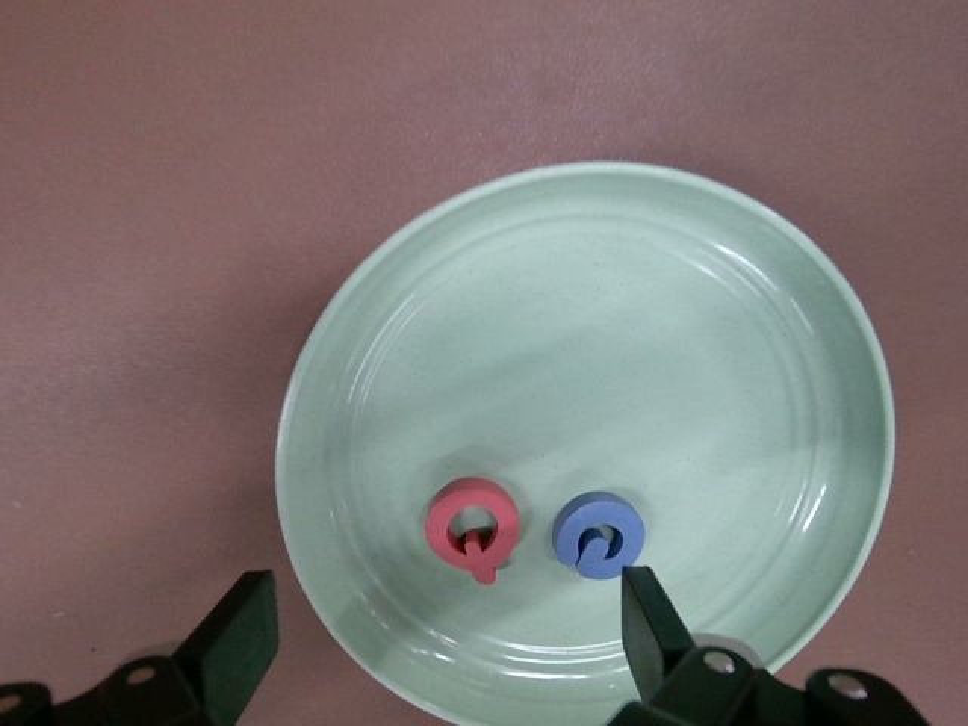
<question>Along the approach direction, how far is the pale green plate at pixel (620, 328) past the fingertips? Give it in m. A rough figure will do. Leave out the unit.</question>
<answer>0.04</answer>
